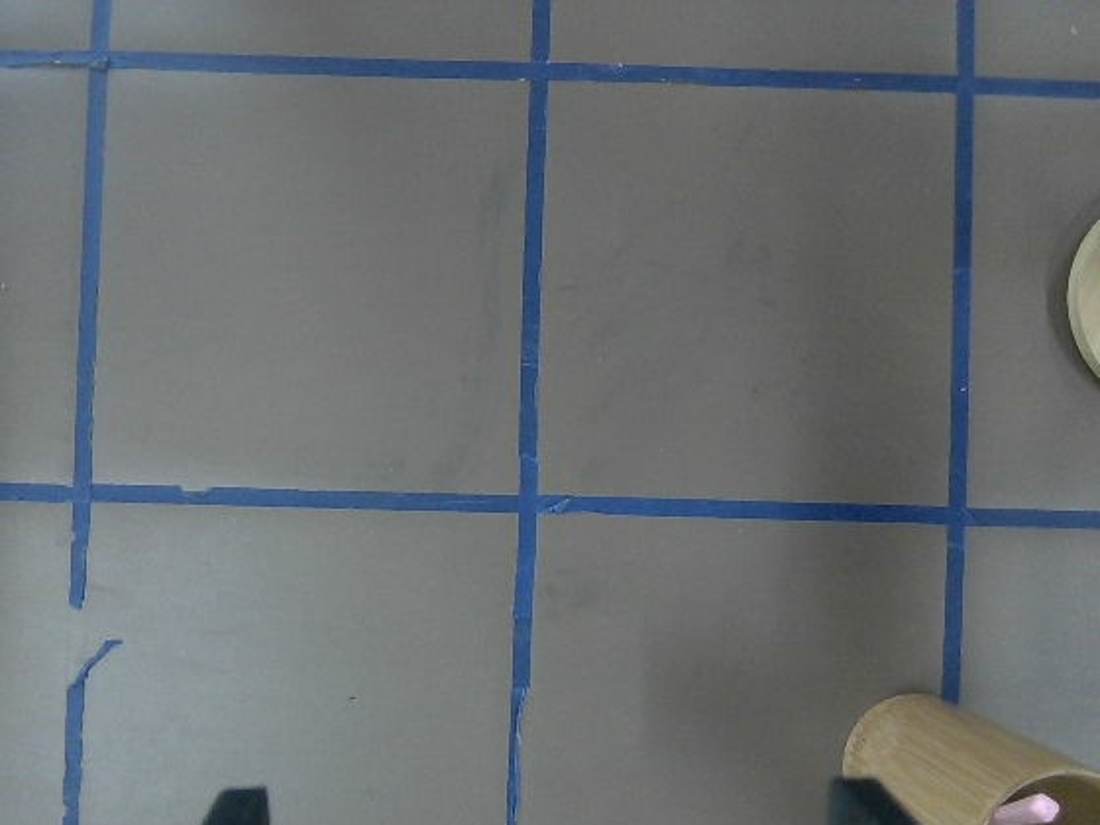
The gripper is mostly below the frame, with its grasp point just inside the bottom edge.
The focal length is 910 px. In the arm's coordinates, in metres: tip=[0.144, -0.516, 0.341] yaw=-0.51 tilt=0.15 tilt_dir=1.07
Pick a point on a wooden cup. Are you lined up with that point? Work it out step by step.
Wooden cup: pixel (945, 761)
Spot straight below the gripper: (502, 611)
Error right in the image ≈ 0.203 m
Error up in the image ≈ -0.065 m
Image right, in the arm's axes = (cos(yaw), sin(yaw)) = (cos(-0.51), sin(-0.51)) = (0.873, -0.488)
Image up, in the arm's axes = (-sin(yaw), cos(yaw)) = (0.488, 0.873)
Move = error right × image right + error up × image up = 0.203 × (0.873, -0.488) + (-0.065) × (0.488, 0.873) = (0.145, -0.156) m
New position = tip + move = (0.144, -0.516) + (0.145, -0.156) = (0.289, -0.672) m
Length of the move = √(0.145² + (-0.156)²) = 0.213 m
Lined up (within 0.02 m)? 0.213 ≥ 0.02, so no
